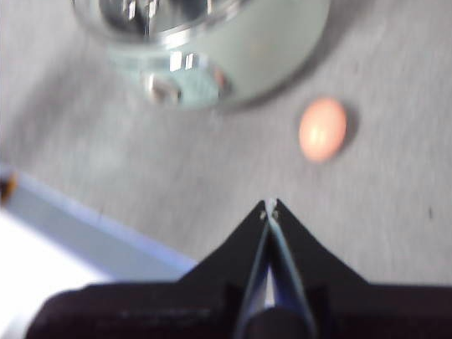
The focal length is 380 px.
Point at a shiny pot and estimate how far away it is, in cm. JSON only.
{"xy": [207, 20], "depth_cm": 30.4}
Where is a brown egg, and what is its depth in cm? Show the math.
Pixel: (324, 121)
Endpoints: (322, 98), (322, 161)
Size in pixels = 161 - 98 = 63 px
Actual size ~ 6.0 cm
Distance = focal length * actual size / size in pixels = 380 * 6.0 / 63 = 36.2 cm
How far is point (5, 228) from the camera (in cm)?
46.5
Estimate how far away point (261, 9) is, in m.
0.315
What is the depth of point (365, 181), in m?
0.350
